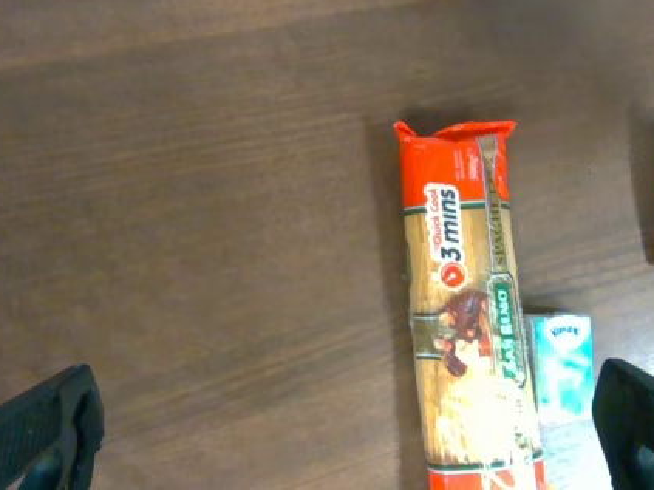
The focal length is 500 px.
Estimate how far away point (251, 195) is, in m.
0.374
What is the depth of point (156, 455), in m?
0.335
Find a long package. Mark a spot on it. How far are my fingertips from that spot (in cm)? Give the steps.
Where the fingertips would meet: at (346, 390), depth ≈ 9.5 cm
Long package: at (467, 322), depth ≈ 35.2 cm
Forward = object depth - fingertip depth = 35.2 - 9.5 = 25.7 cm
Right of the fingertips ≈ 8.3 cm
Down from the fingertips ≈ 4.3 cm
Distance = sqrt(forward^2 + right^2 + down^2) = sqrt(25.7^2 + 8.3^2 + 4.3^2) = 27.3 cm
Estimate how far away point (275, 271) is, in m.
0.369
